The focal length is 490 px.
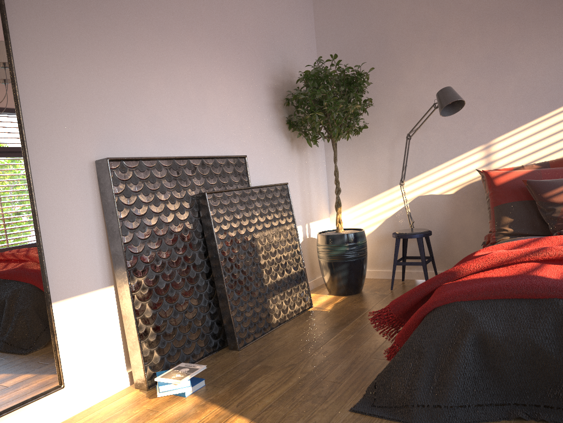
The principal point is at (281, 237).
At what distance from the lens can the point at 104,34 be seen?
2.60 metres

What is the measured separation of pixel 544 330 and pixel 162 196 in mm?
2036

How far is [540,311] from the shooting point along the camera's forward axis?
1986 mm

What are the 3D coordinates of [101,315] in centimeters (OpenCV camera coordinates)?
(-94, 40, 255)

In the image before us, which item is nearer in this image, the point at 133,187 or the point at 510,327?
the point at 510,327

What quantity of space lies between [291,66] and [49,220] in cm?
272

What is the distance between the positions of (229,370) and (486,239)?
2223 mm

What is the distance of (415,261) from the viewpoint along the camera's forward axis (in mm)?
4545

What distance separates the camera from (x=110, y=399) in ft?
8.34

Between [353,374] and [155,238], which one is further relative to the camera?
[155,238]

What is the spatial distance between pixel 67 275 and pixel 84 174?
52cm

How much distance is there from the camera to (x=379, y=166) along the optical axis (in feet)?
15.0

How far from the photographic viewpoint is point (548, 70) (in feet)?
12.4

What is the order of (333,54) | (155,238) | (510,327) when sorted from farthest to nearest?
(333,54)
(155,238)
(510,327)

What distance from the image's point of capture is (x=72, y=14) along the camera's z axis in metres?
2.44

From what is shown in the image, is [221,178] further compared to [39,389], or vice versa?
[221,178]

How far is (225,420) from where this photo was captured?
7.21 ft

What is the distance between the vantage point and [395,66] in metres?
4.36

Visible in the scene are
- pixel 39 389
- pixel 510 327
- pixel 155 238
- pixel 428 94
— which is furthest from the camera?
pixel 428 94

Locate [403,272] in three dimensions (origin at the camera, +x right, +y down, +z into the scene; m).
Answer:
(1.13, 0.32, 4.49)

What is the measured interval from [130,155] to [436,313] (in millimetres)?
1828

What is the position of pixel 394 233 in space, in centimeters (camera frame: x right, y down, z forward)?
(99, -4, 425)

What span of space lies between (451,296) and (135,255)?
1617mm
